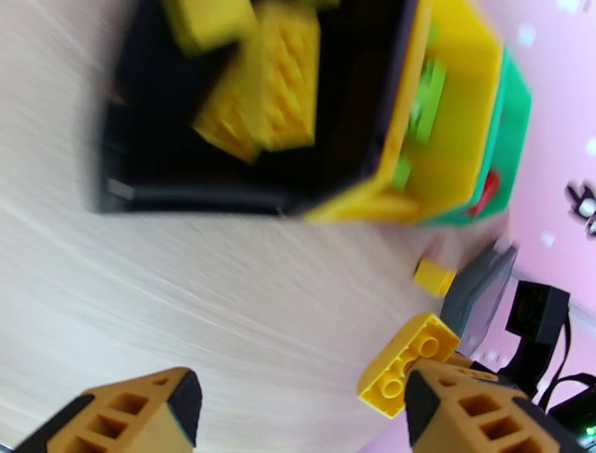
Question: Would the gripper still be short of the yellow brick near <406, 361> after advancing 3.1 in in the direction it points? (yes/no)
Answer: No.

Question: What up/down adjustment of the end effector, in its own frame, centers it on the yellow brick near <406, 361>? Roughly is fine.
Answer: 0.06 m down.

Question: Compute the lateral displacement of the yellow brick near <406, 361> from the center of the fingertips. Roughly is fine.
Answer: 0.06 m to the right.

